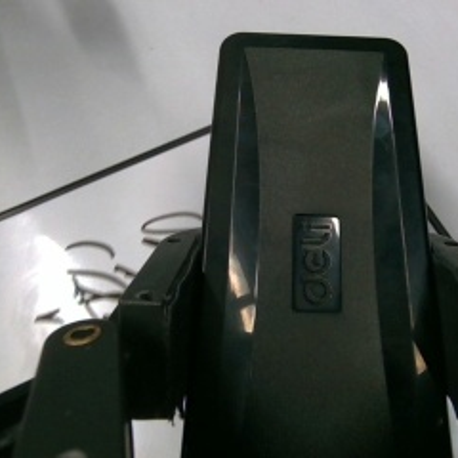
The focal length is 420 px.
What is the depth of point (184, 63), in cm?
17.9
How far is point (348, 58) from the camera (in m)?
0.089
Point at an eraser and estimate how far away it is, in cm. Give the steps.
Pixel: (304, 249)
Endpoints: (205, 245), (426, 245)
Size in the image = 426 - 205 = 221 px
True size: about 4.3 cm
Distance from the camera = focal length * true size / size in the image = 420 * 4.3 / 221 = 8.2 cm
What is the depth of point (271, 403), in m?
0.071
